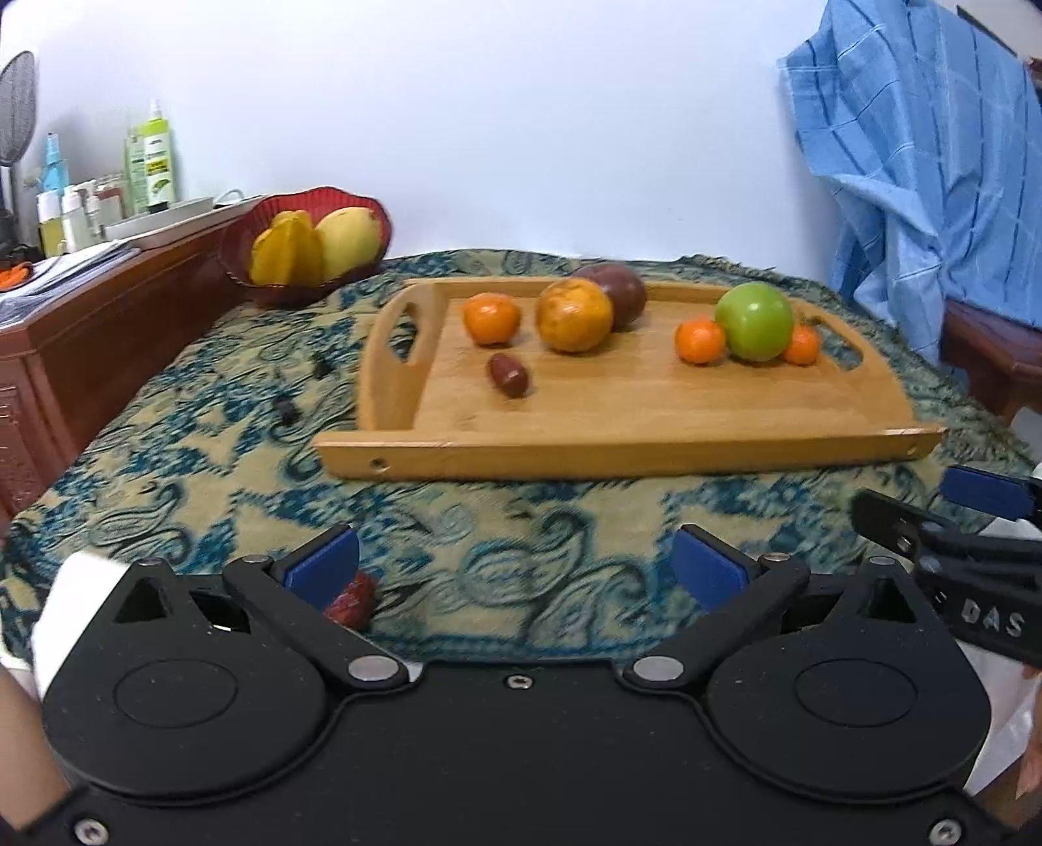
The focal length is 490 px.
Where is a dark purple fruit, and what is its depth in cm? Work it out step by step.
Pixel: (627, 295)
Endpoints: (596, 264), (637, 318)
Apparent size = √((637 − 596)² + (318 − 264)²) = 68 px
Real size ≈ 5.3 cm
Distance from the camera = focal length × real size / apparent size = 490 × 5.3 / 68 = 38.2 cm
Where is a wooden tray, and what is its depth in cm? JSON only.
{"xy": [620, 409], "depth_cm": 27.9}
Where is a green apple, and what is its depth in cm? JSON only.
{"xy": [754, 312], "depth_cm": 31.0}
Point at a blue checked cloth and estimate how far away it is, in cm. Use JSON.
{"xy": [895, 157], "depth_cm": 48.9}
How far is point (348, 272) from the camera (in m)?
0.491
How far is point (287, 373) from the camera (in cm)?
33.7
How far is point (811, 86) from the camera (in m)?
0.551
